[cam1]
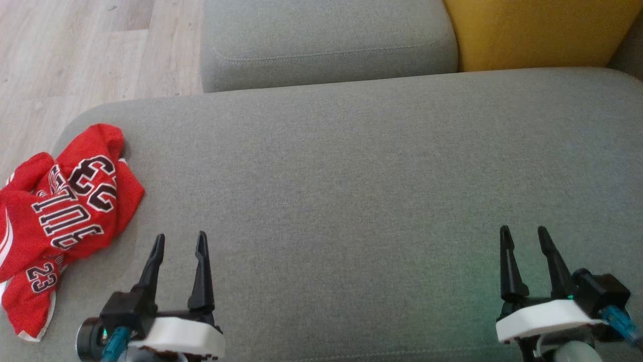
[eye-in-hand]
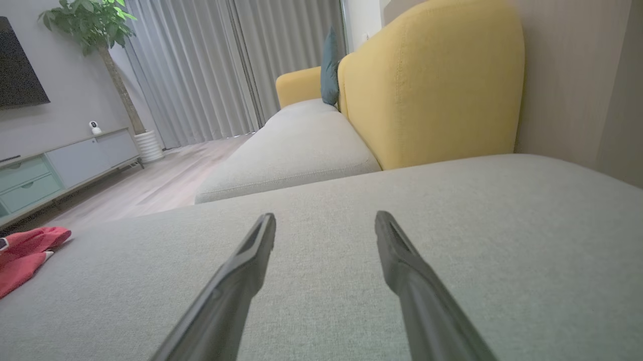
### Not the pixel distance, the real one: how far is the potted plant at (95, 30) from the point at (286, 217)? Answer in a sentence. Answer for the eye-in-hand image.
The distance of the potted plant at (95, 30) from the point at (286, 217) is about 374.3 cm.

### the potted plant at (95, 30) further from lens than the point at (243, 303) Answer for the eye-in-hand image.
yes

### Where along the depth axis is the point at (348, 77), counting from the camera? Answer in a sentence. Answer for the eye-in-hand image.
The camera sees the point at (348, 77) at a depth of 127.5 cm.

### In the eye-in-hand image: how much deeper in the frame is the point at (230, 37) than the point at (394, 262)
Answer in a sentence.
Seen from the camera, the point at (230, 37) lies further off than the point at (394, 262) by about 320.1 cm.

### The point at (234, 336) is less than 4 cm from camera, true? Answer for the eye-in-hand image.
no

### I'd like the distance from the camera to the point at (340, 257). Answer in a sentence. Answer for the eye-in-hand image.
The camera is separated from the point at (340, 257) by 27.1 cm.

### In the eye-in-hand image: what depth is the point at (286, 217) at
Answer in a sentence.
From the look of it, the point at (286, 217) is 36.8 cm from the camera.

